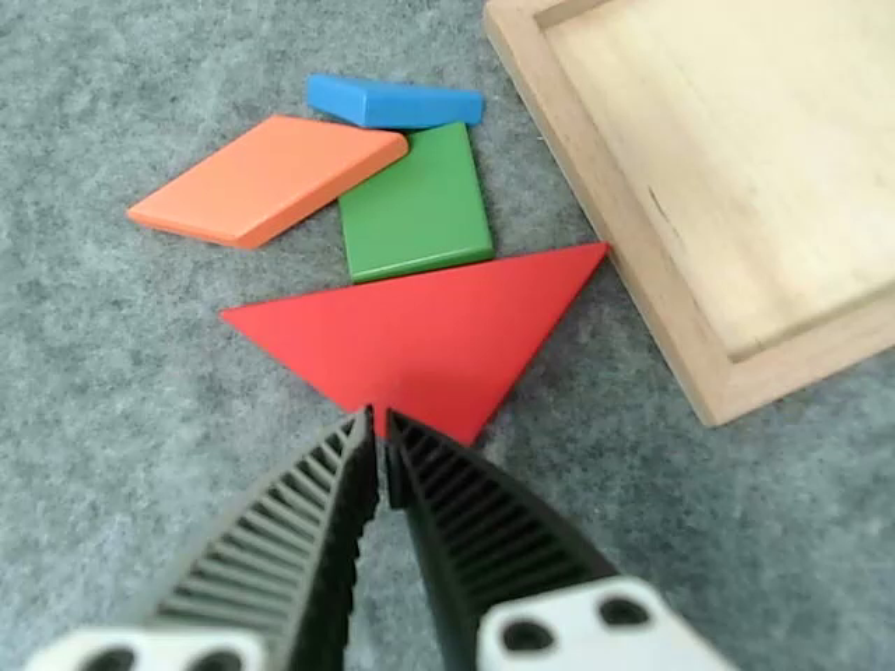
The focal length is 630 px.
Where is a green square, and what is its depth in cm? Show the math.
Location: (411, 220)
Endpoints: (341, 217), (478, 189)
Apparent size = √((478 − 341)² + (217 − 189)²) = 140 px
Actual size ≈ 3.6 cm
Distance = focal length × actual size / apparent size = 630 × 3.6 / 140 = 16.2 cm
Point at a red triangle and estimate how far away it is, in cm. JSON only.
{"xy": [430, 345], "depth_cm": 15.0}
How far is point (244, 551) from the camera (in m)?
0.092
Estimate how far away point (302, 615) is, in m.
0.078
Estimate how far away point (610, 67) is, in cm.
17.1
